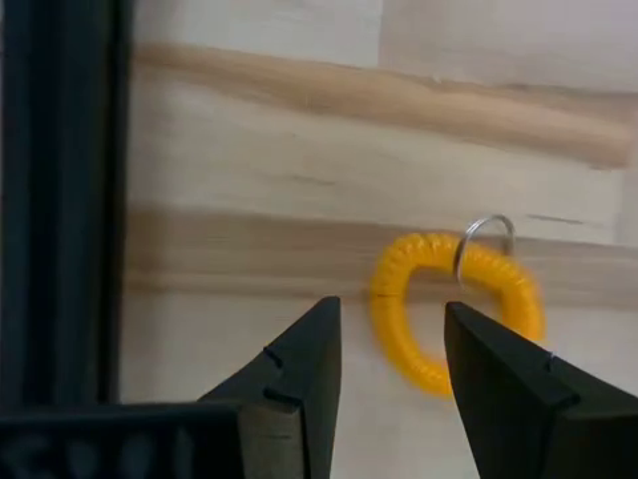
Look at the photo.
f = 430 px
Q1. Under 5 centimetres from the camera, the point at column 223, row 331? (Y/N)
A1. N

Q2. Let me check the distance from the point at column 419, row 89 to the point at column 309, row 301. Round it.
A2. 7 centimetres

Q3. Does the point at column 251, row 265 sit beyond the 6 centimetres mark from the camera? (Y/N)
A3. Y

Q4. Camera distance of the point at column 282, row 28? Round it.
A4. 12 centimetres

